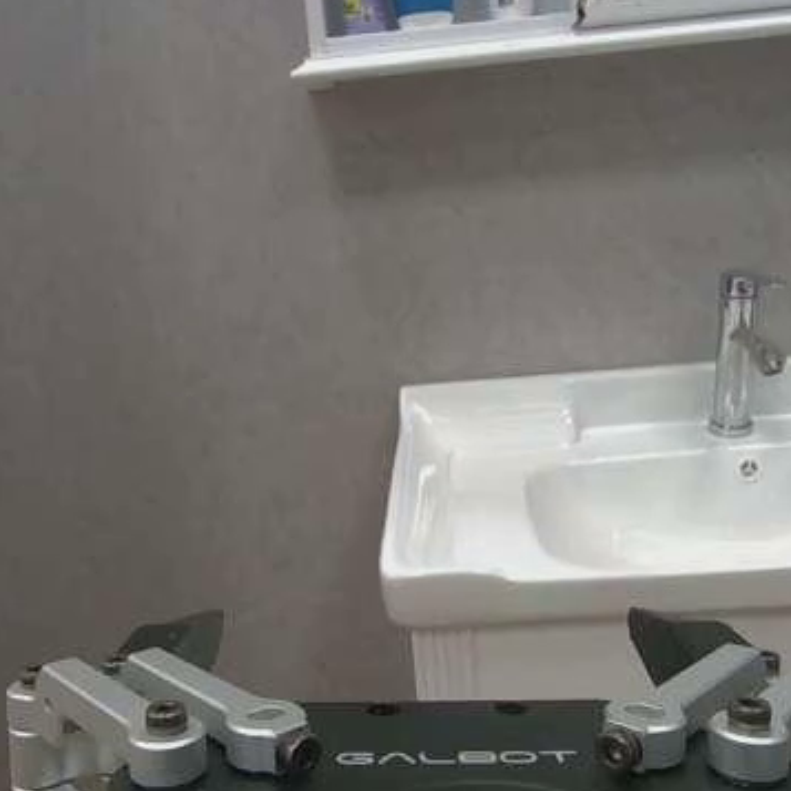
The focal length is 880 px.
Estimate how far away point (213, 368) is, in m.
1.140
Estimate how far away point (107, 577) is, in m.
1.243
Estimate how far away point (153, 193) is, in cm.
107.9
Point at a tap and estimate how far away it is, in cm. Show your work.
Location: (745, 353)
Endpoints: (744, 435), (757, 274)
Apparent span = √((757 − 744)² + (435 − 274)²) = 162 px
Physical span ≈ 19.4 cm
Distance = focal length × physical span ÷ apparent span = 880 × 19.4 ÷ 162 = 105.4 cm
